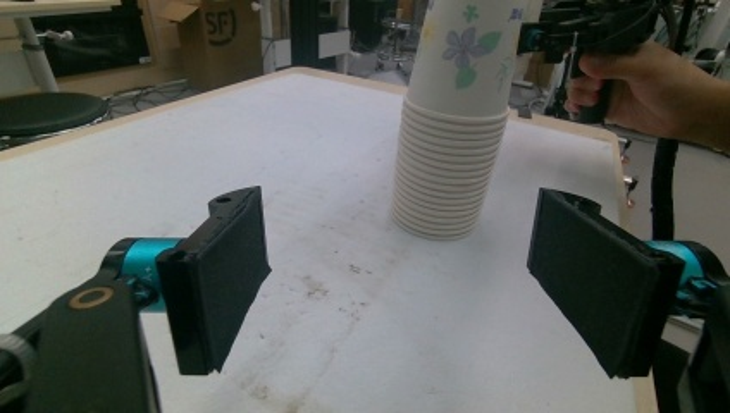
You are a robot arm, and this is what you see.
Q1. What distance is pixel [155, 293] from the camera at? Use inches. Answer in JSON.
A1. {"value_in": 3.0}

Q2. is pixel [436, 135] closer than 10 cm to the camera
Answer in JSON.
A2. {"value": false}

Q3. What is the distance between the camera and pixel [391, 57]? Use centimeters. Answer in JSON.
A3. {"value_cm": 336.3}

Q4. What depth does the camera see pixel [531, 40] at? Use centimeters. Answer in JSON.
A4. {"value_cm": 30.0}

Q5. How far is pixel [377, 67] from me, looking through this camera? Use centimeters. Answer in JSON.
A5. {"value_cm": 311.1}

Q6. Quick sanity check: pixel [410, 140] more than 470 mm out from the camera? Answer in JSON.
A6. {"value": false}

